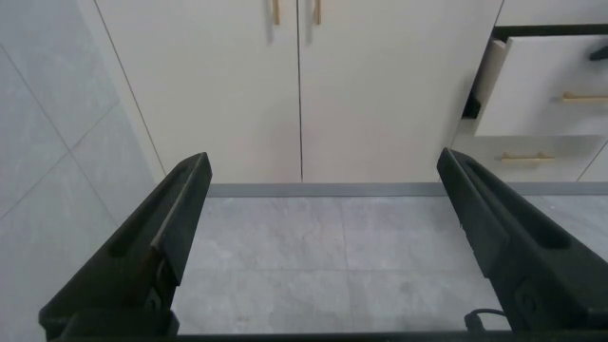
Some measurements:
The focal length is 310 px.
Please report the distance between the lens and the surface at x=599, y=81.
0.736 meters

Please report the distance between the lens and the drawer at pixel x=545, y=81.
0.728 meters

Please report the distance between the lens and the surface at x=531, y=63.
0.699 meters

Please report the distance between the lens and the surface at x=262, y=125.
0.815 meters

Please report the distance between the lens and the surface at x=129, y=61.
0.691 meters

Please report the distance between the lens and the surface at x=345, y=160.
0.898 meters

